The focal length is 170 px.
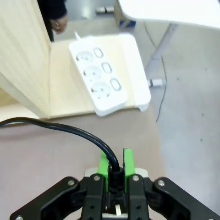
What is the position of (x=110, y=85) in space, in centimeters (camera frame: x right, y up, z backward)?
(0.0, 5.0, -32.9)

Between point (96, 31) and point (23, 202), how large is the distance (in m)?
1.658

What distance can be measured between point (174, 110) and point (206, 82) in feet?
1.817

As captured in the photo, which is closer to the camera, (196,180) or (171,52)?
(196,180)

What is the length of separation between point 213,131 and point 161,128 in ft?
1.936

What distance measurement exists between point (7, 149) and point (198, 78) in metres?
1.732

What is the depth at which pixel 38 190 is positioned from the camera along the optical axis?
33.8cm

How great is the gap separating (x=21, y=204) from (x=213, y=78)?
1947mm

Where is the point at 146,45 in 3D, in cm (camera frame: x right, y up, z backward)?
(37.2, 66.0, -158.5)

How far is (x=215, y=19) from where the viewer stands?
0.589 meters

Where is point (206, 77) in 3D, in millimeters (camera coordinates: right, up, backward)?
(1050, 355, -1566)

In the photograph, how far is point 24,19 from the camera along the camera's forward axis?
20.6 cm

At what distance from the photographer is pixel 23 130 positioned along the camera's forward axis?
0.373m

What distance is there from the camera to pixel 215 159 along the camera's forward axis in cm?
132.4

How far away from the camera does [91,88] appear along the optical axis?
322 millimetres

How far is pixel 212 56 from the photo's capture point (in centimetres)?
167.8

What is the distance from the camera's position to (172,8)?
56.3 cm

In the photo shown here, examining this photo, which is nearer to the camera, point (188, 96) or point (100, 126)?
point (100, 126)

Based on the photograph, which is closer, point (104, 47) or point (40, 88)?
point (40, 88)

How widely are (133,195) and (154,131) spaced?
0.336m

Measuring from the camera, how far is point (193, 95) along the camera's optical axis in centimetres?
148.0

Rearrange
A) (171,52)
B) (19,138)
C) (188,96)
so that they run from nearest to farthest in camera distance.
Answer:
(19,138)
(188,96)
(171,52)

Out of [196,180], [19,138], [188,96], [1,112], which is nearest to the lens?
[1,112]
